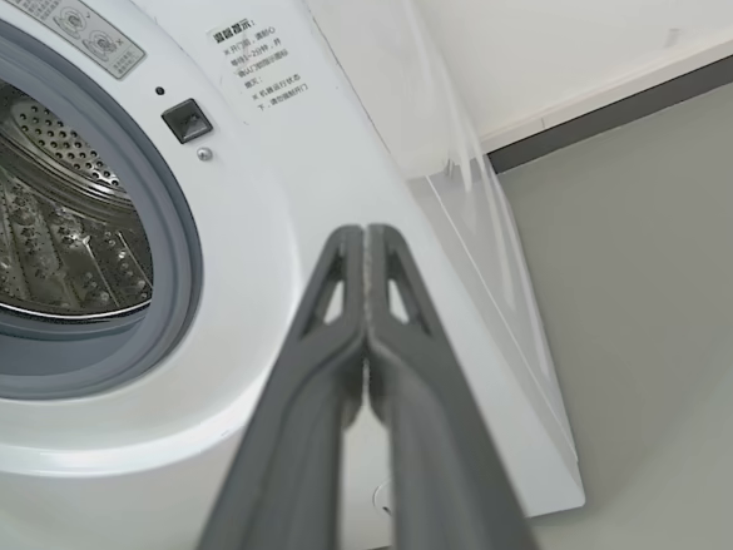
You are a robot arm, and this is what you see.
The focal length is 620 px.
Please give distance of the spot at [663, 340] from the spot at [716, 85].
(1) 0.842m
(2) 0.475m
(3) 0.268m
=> 2
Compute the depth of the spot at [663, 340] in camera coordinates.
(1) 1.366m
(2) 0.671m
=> 2
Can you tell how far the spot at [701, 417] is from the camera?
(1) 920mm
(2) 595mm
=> 2
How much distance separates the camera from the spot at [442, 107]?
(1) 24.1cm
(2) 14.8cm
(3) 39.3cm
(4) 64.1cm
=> 4
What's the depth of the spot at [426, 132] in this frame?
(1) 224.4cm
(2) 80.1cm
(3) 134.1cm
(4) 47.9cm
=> 4
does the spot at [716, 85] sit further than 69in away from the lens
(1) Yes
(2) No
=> 2
